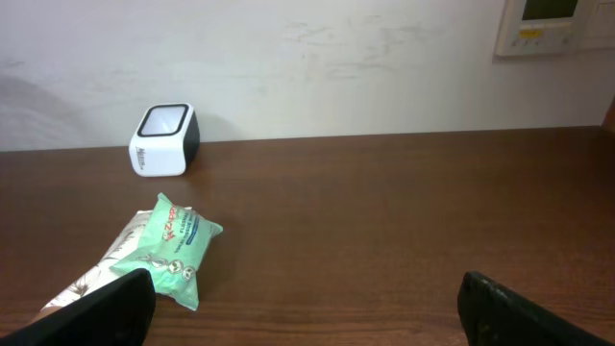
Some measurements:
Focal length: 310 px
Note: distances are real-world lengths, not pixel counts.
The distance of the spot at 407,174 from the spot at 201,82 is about 405 millimeters.
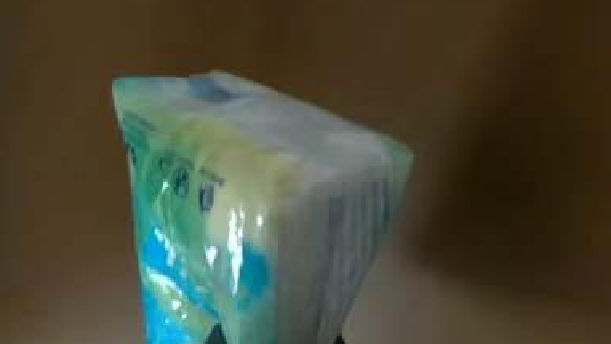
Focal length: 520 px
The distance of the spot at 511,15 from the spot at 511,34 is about 4 millimeters.
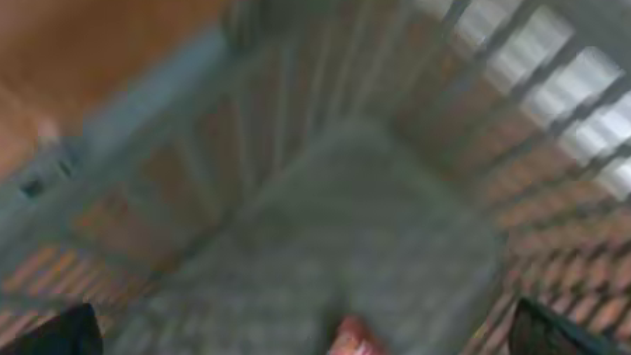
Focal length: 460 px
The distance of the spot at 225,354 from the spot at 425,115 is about 276 millimeters.
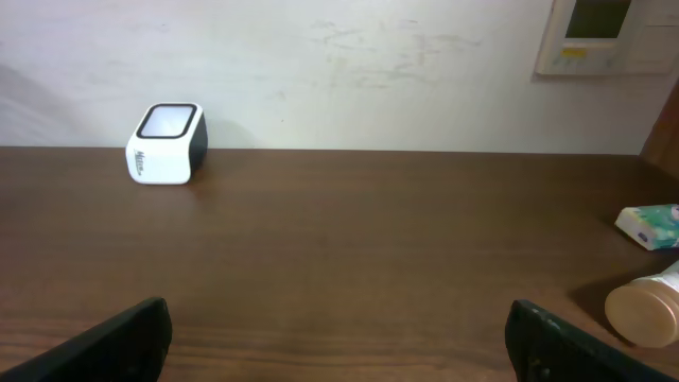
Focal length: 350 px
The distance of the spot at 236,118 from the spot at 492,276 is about 471 millimeters.
